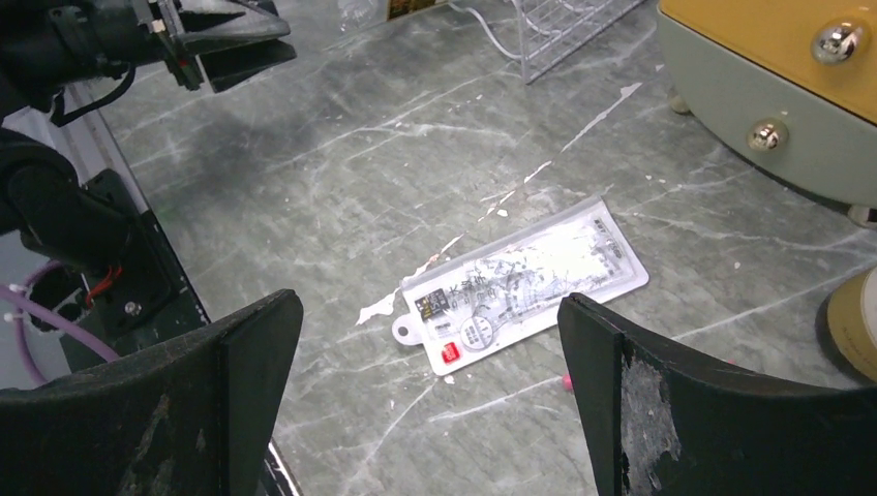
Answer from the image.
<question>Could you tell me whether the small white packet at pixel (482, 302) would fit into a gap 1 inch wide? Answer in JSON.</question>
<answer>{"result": false}</answer>
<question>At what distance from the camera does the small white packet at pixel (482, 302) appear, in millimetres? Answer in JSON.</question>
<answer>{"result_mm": 349}</answer>
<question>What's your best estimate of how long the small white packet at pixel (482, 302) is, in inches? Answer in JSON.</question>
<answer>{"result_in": 7.5}</answer>
